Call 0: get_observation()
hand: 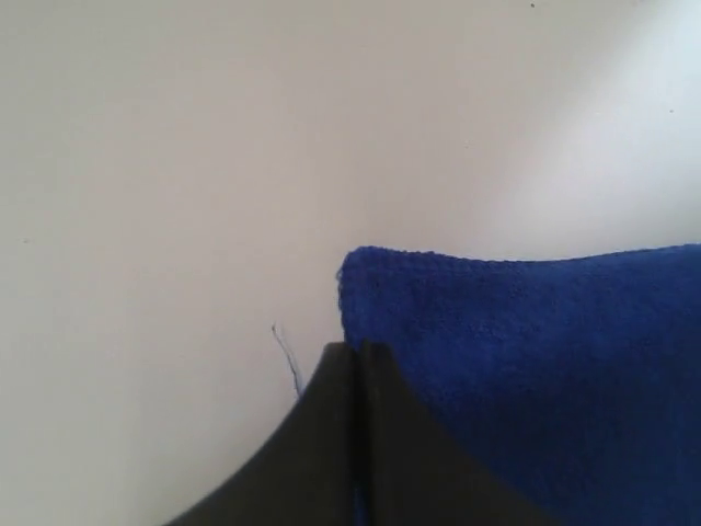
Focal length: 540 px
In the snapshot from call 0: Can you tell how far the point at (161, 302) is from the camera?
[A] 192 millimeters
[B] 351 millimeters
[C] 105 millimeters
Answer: [A]
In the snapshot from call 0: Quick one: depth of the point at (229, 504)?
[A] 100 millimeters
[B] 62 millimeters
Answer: [B]
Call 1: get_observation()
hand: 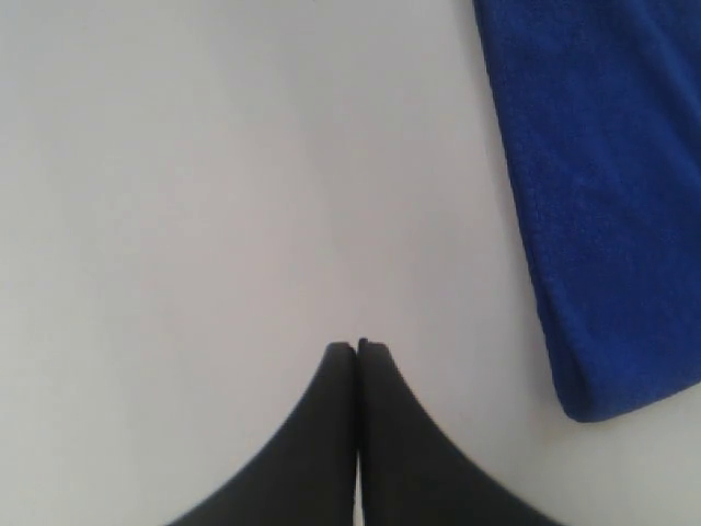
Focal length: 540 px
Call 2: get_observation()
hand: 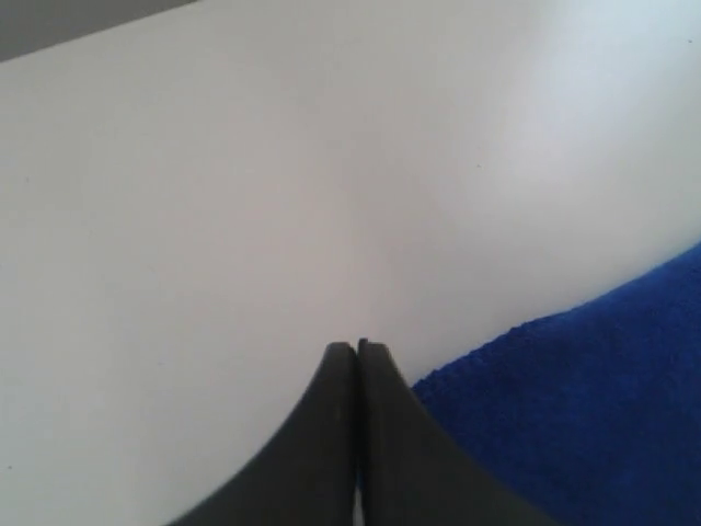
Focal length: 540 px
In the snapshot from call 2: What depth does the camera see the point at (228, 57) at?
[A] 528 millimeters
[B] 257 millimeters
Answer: [B]
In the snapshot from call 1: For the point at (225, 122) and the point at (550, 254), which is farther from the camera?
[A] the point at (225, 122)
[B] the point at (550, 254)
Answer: [B]
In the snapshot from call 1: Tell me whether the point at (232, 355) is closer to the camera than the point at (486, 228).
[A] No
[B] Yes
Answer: [B]
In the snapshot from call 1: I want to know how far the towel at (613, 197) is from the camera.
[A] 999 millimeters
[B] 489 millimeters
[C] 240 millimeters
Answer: [C]
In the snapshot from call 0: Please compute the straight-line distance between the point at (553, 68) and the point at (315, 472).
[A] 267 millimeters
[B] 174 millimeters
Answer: [A]
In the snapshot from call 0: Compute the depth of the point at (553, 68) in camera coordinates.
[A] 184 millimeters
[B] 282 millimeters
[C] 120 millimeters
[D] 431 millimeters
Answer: [B]
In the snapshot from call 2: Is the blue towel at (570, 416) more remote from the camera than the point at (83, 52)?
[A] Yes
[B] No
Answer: [B]
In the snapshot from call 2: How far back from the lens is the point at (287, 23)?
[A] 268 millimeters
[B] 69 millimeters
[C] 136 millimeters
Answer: [A]
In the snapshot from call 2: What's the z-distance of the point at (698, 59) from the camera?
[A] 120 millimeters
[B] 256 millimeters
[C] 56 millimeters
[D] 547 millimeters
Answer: [B]
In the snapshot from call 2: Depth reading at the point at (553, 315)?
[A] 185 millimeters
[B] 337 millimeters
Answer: [A]
